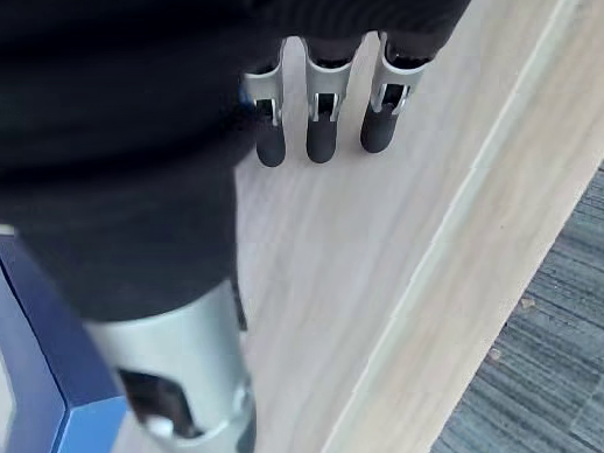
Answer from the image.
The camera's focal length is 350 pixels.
- what depth is the surface at (306, 430) at
Options: 21.6 centimetres | 14.9 centimetres
- 14.9 centimetres
- how much behind the surface at (151, 381) is the surface at (514, 79)
Options: 5.3 centimetres | 8.8 centimetres | 3.2 centimetres
- 5.3 centimetres
- The surface at (442, 116): more than 30 centimetres from the lens or not?
Options: Yes | No
- No
- Quick one: depth of the surface at (152, 355)?
Options: 3.0 centimetres | 6.5 centimetres
- 6.5 centimetres
- depth of the surface at (556, 11)
Options: 21.3 centimetres | 11.7 centimetres
- 11.7 centimetres
- Distance of the surface at (556, 11) relative to the surface at (514, 79)?
Options: 5.8 centimetres | 3.7 centimetres | 9.1 centimetres | 2.3 centimetres
- 2.3 centimetres
- Camera distance of the surface at (346, 326)?
Options: 14.3 centimetres | 64.7 centimetres | 30.4 centimetres
- 14.3 centimetres
